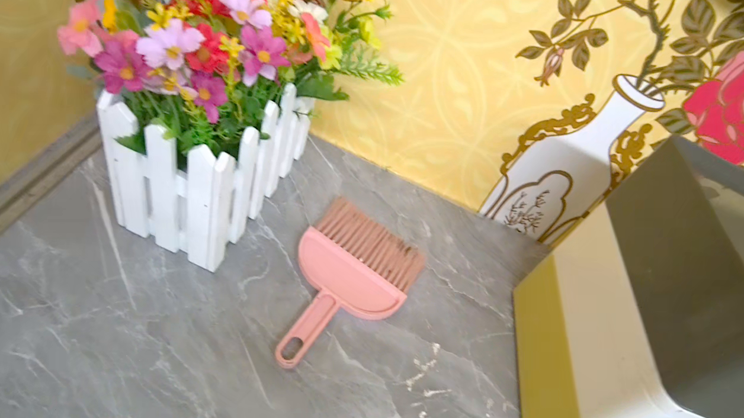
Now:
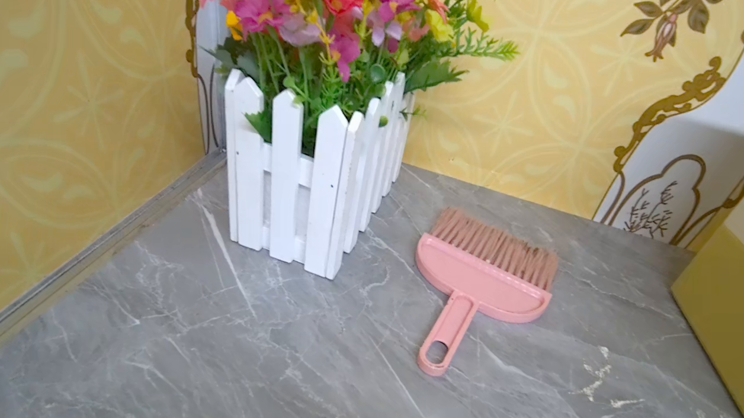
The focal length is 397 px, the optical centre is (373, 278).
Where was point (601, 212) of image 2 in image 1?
[487, 204]
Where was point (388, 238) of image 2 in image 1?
[277, 227]
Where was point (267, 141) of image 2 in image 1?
[143, 155]
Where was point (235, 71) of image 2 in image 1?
[106, 93]
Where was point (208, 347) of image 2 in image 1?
[88, 338]
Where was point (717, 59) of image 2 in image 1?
[591, 95]
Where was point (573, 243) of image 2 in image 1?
[448, 239]
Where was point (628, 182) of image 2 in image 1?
[511, 183]
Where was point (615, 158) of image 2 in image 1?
[502, 162]
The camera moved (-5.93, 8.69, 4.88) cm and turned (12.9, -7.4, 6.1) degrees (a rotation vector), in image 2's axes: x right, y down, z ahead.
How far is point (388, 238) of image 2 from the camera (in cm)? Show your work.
In image 1: (277, 227)
Lens distortion: small
Without the rotation = (277, 227) rotated by (-12.9, 7.4, -6.1) degrees = (330, 324)
Disparity in y = 324 − 238 = 86 px
Pixels from centre = 324 − 278 = 46 px
Depth = (focal length × move down − pixels from centre × move ahead) ÷ disparity = (397 × 8.69 − 46 × 4.88) ÷ 86 = (3449.93 − 224.48) ÷ 86 = 3225.45 ÷ 86 = 37.5 cm
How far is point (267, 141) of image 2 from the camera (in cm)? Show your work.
In image 1: (143, 155)
Lens distortion: small, but non-square pixels can throw off triangulation
Depth ≈ 26.2 cm
